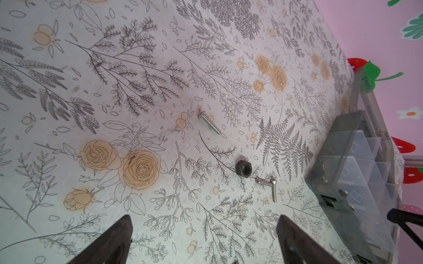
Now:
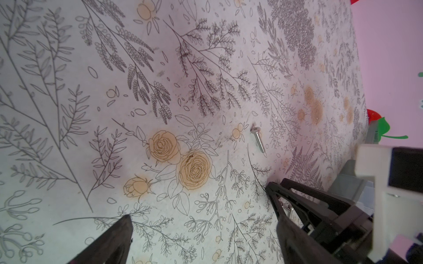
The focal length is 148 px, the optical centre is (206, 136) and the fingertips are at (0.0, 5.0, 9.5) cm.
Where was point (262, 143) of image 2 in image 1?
[215, 125]
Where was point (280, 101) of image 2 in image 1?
[227, 79]
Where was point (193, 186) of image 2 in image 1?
[143, 185]
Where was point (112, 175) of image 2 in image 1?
[48, 194]
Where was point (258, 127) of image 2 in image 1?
[205, 110]
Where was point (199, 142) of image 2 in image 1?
[139, 142]
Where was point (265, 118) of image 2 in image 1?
[213, 100]
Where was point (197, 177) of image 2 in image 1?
[146, 176]
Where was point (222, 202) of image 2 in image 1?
[184, 193]
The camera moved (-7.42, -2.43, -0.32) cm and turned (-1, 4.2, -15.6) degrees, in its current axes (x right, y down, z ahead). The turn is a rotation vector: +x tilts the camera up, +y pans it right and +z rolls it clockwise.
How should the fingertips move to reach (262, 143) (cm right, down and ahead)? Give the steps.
Match in image 1: (215, 125)
Lens distortion: small
With the camera's turn undone = (215, 125) rotated by (1, -4.2, 15.6) degrees = (207, 124)
Disparity in x = 207 - 262 = -55 px
Pixels from centre = 207 - 206 = 1 px
Depth = (focal length · move right - pixels from centre · move ahead) / disparity = (148 · (-7.42) - 1 · (-0.32)) / (-55) = (-1098.16 - (-0.32)) / (-55) = -1097.84 / (-55) = 20.0 cm
Right of the camera = (x - centre x) · depth / focal length = (262 - 206) · 20.0 / 148 = 7.6 cm
Down from the camera = (y - centre y) · depth / focal length = (143 - 136) · 20.0 / 148 = 0.9 cm
From the fingertips = (right, down, depth) - fingertips = (7.6, 0.9, 20.0) - (0.0, 5.0, 9.5) = (7.6, -4.1, 10.5) cm
Between the fingers? no
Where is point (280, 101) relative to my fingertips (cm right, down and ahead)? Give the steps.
Match in image 1: (227, 79)
Lens distortion: small
With the camera's turn undone = (227, 79) rotated by (1, -4.2, 15.6) degrees = (231, 83)
Disparity in x = 231 - 280 = -49 px
Pixels from centre = 231 - 206 = 25 px
Depth = (focal length · move right - pixels from centre · move ahead) / disparity = (148 · (-7.42) - 25 · (-0.32)) / (-49) = (-1098.16 - (-8)) / (-49) = -1090.16 / (-49) = 22.2 cm
Right of the camera ≈ 11.1 cm
Down from the camera ≈ -4.9 cm
From the fingertips = (right, down, depth) - fingertips = (11.1, -4.9, 22.2) - (0.0, 5.0, 9.5) = (11.1, -9.9, 12.7) cm
Between the fingers? no
